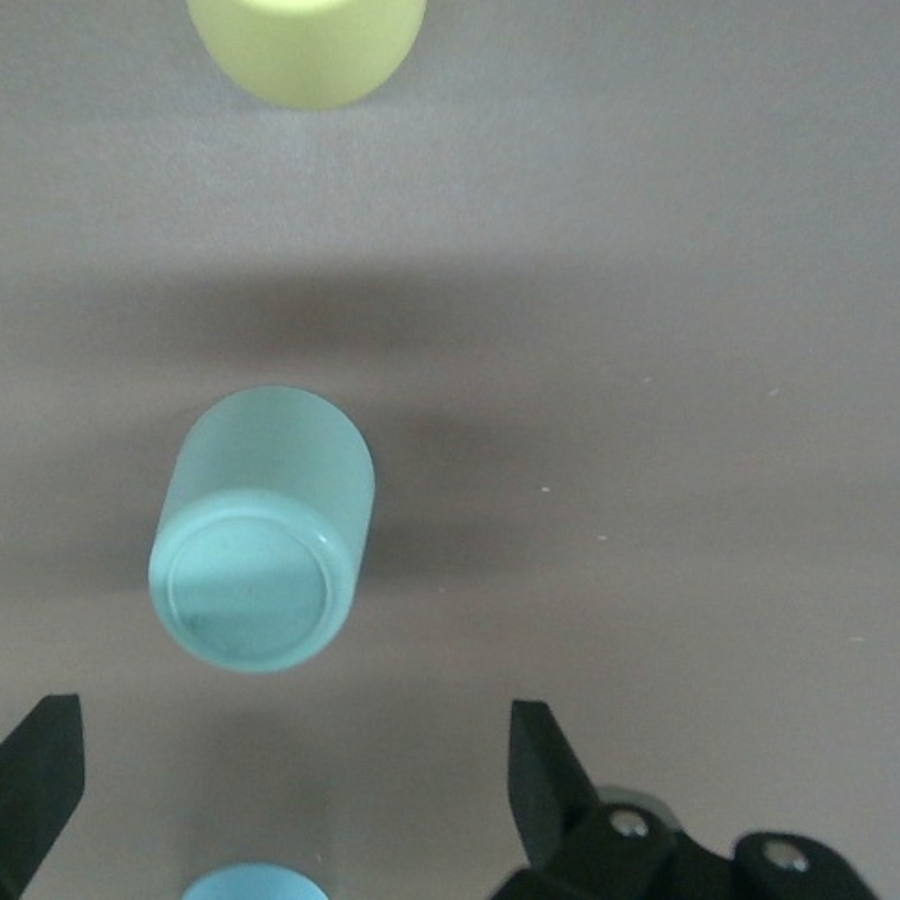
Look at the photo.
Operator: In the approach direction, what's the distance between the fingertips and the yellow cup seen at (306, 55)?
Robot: 44 mm
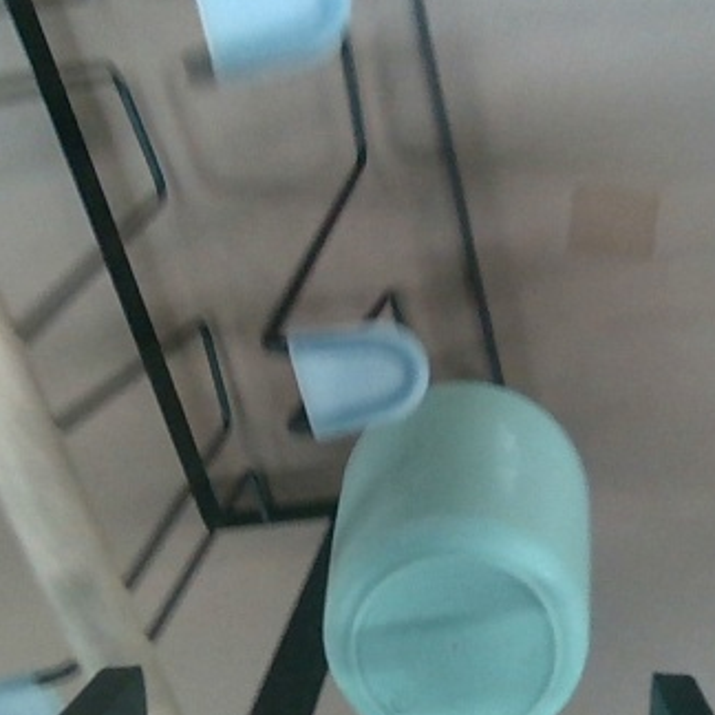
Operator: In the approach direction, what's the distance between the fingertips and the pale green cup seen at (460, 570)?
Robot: 28 mm
